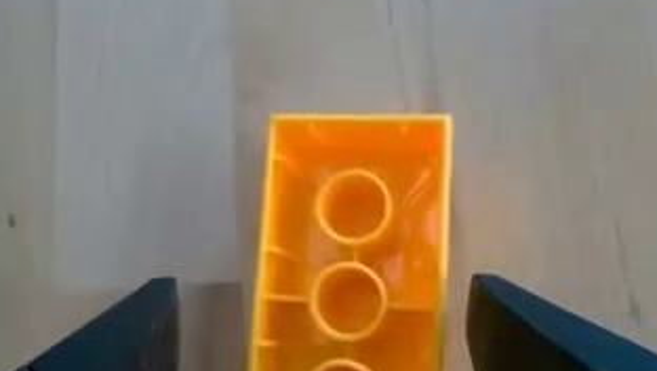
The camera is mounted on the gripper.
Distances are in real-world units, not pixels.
Q: Could you work out the distance between the point at <502, 91> and the point at <220, 100>? Roughly is fine.
A: Approx. 2 inches
Q: Guess how far the point at <295, 176> is from the lens. Roughly is fine.
A: Approx. 5 inches
Q: Quick one: the point at <165, 264> or the point at <312, 121>, which is farther out from the camera?
A: The point at <165, 264>
